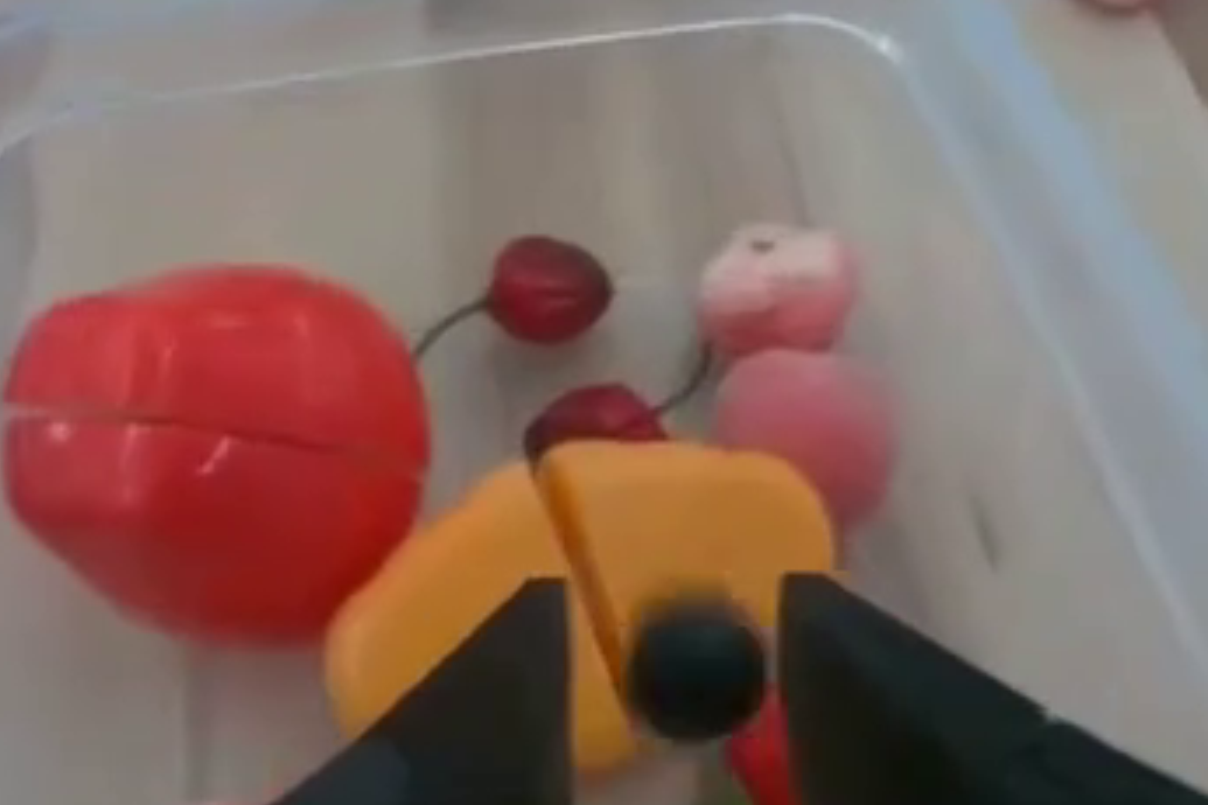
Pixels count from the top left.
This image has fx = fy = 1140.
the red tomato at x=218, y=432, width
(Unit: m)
0.058m or so.
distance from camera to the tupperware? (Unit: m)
0.262m from the camera.
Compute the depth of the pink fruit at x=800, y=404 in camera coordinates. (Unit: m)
That's 0.180m.
